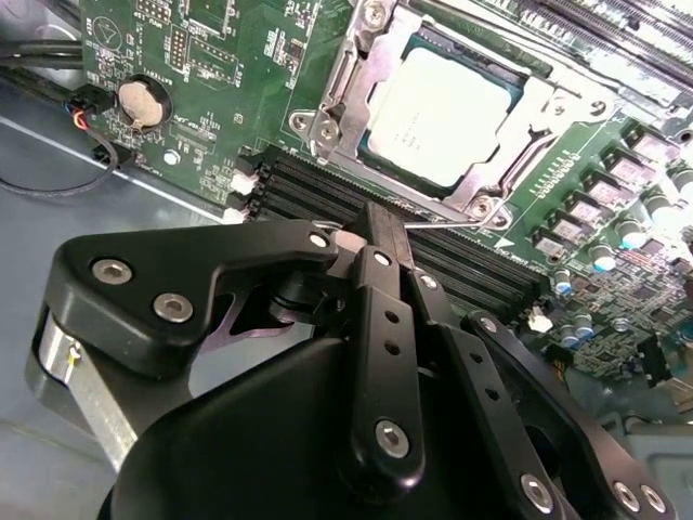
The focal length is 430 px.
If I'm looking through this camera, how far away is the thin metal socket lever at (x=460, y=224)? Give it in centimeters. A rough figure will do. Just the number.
19
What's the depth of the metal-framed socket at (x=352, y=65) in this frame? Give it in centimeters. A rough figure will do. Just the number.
15
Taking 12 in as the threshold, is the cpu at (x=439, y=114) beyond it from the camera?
no
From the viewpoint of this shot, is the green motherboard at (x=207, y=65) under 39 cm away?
yes
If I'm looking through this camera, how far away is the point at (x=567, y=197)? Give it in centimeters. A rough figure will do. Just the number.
17
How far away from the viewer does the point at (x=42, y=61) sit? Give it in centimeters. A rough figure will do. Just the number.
20
